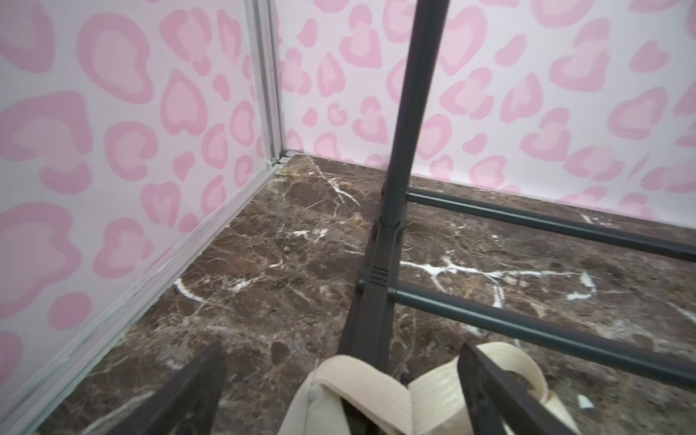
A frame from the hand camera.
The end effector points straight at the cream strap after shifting 1.0 inches right and 2.5 inches down.
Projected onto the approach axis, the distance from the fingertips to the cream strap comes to 0.7 inches.
